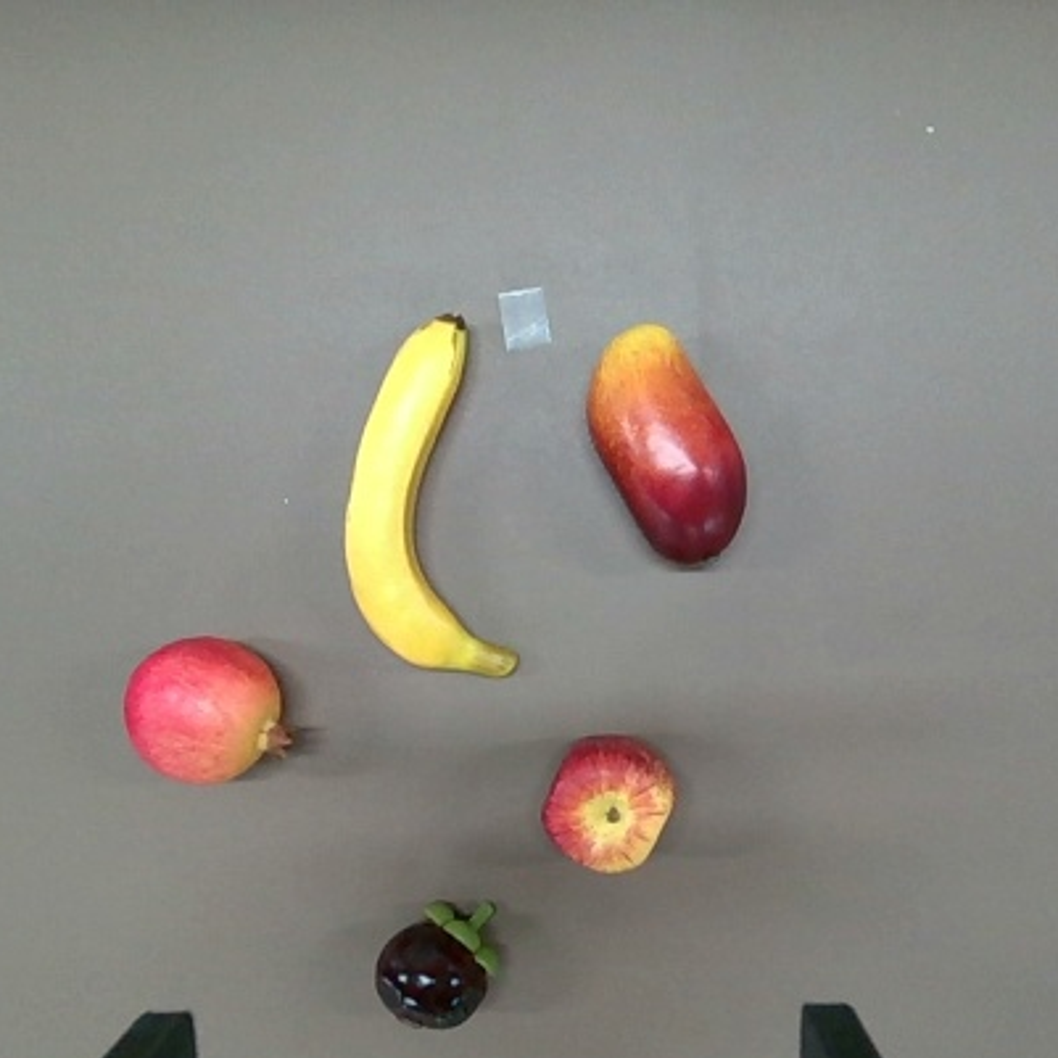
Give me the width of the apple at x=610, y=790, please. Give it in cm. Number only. 5.8
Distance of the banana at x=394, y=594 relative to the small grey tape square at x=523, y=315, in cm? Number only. 16.3
